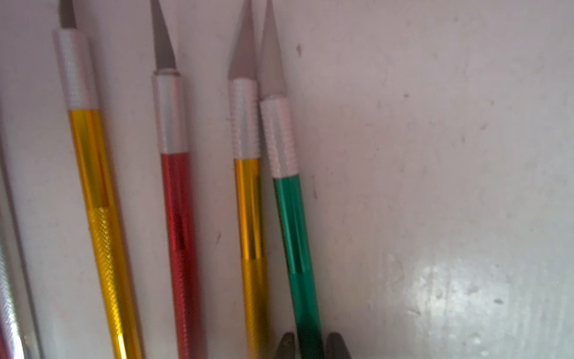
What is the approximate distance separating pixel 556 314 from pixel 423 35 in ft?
0.283

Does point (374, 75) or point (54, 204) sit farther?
point (54, 204)

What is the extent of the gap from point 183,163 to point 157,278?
0.127 feet

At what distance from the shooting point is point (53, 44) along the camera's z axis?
91mm

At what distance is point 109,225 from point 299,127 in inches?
2.55

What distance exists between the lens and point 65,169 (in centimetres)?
9.8

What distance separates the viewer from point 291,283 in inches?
3.48

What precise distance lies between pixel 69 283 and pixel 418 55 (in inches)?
5.06

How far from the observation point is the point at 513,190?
0.078 meters

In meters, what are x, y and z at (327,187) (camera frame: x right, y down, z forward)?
(0.012, 0.002, 0.086)

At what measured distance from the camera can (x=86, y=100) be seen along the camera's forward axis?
3.50 inches

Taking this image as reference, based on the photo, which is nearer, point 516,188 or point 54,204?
point 516,188

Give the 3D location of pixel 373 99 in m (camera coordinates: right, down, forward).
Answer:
(0.024, -0.020, 0.080)

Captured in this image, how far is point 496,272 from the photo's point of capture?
82mm

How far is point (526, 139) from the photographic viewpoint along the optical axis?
75 millimetres

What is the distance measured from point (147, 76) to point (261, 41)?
34 mm

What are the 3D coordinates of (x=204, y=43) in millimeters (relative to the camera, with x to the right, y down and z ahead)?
(-22, -35, 84)

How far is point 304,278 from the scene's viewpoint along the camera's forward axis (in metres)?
0.087

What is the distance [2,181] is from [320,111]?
0.102 meters

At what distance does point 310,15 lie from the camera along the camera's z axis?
79mm
